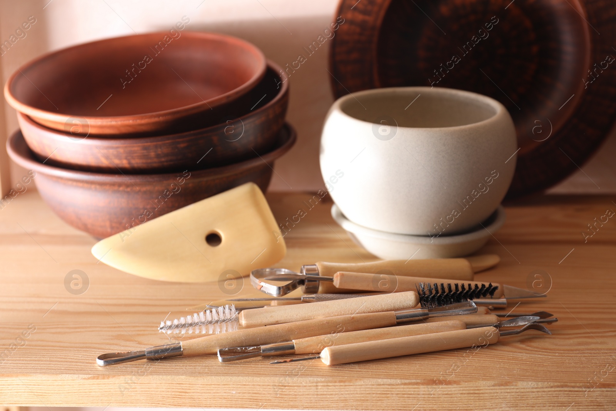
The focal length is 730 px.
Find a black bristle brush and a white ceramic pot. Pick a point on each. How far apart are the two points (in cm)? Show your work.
Black bristle brush: at (451, 293), depth ≈ 40.8 cm
White ceramic pot: at (418, 159), depth ≈ 41.6 cm
Offset across the image ≈ 7.7 cm
Depth offset = 41.6 - 40.8 = 0.8 cm
Straight-line distance = √(offset across the image² + depth offset²) = √(7.7² + 0.8²) = 7.7 cm
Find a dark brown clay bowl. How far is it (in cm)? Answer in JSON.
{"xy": [137, 191], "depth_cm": 44.7}
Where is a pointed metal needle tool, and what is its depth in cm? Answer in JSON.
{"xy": [412, 344], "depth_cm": 37.0}
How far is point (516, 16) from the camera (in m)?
0.532
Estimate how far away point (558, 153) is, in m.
0.539
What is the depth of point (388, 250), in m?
0.452
